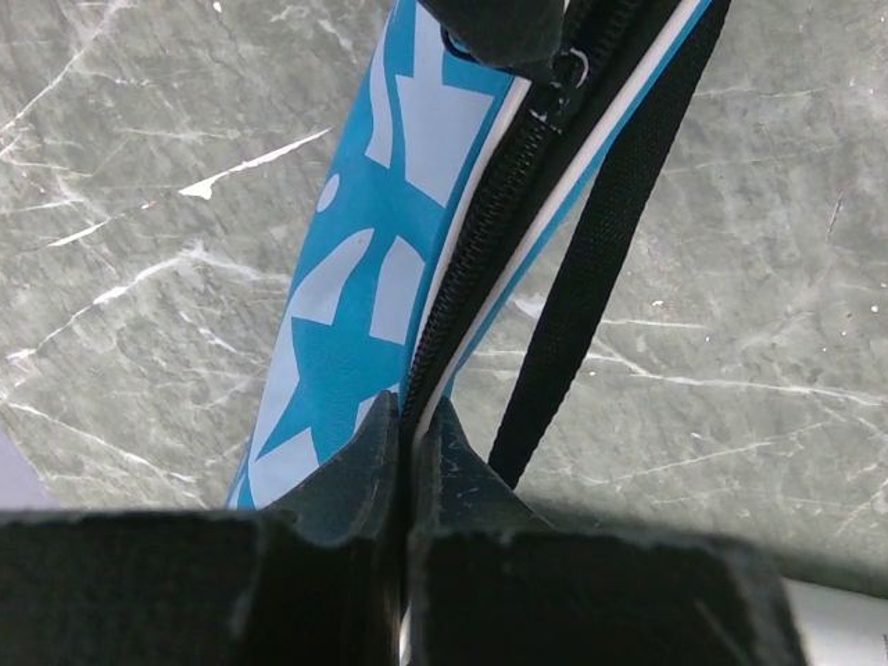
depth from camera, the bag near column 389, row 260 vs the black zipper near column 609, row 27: farther
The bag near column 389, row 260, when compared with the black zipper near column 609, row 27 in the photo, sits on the left.
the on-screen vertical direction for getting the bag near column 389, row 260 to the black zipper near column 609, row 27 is up
